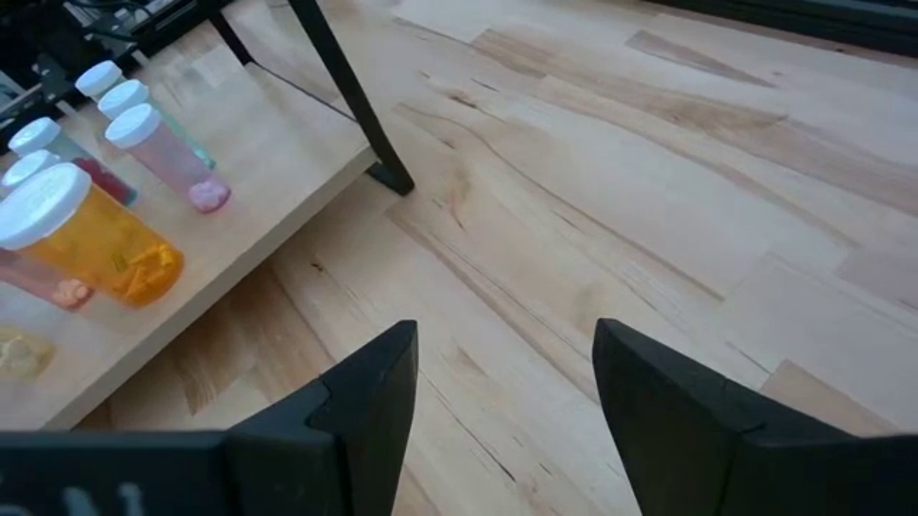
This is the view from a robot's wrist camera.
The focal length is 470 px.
Alignment to the pale round cap @ (x=135, y=123), two components please: lateral and vertical.
[a] 17.7 centimetres to the left; 3.7 centimetres up
[b] 17.7 centimetres to the right; 3.7 centimetres up
[c] 17.7 centimetres to the right; 3.7 centimetres down
[d] 17.7 centimetres to the left; 3.7 centimetres down
Answer:
[a]
Give the fingertip-relative position of the white bottle cap @ (x=129, y=93), gripper frame.
[a] 19.5 centimetres to the right; 5.2 centimetres down; 17.8 centimetres forward
[b] 19.5 centimetres to the right; 5.2 centimetres up; 17.8 centimetres forward
[c] 19.5 centimetres to the left; 5.2 centimetres down; 17.8 centimetres forward
[d] 19.5 centimetres to the left; 5.2 centimetres up; 17.8 centimetres forward
Answer:
[d]
How far past the fingertips, in the pointing direction, is the pale round cap @ (x=135, y=123)?
[a] 15.0 centimetres
[b] 22.3 centimetres
[c] 33.3 centimetres
[d] 49.6 centimetres
Answer:
[a]
